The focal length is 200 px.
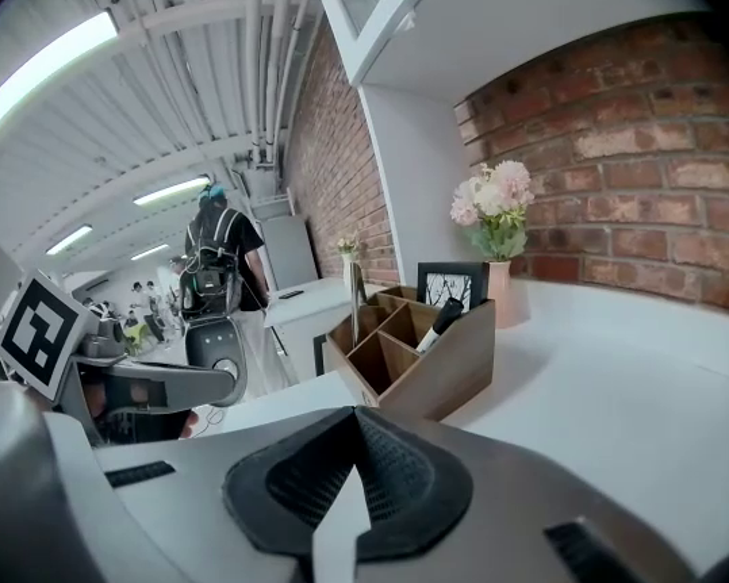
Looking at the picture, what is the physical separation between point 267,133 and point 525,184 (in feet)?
8.949

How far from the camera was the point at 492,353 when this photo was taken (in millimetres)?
223

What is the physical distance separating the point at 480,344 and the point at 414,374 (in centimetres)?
9.4

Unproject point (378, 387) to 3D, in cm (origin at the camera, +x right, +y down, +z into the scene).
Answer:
(1.9, 13.1, 26.2)

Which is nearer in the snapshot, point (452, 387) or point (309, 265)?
point (452, 387)

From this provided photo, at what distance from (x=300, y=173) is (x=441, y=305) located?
7.837 ft

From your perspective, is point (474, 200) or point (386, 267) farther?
point (386, 267)

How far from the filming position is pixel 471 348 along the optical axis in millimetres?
203

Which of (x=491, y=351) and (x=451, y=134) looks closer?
(x=491, y=351)

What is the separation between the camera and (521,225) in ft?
0.941

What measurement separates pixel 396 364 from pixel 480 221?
0.284 m

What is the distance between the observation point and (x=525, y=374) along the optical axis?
0.749 feet

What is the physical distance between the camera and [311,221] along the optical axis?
221.8 centimetres

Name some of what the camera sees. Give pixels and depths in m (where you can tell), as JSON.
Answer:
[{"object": "white table", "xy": [625, 409]}, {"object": "brown wooden divided box", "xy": [448, 363], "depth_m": 0.190}]

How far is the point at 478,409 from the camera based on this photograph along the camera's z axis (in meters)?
0.201

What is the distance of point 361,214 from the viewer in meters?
1.114

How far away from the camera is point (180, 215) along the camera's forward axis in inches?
109.00

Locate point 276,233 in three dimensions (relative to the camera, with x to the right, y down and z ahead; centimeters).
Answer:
(-98.4, -66.7, 216.5)
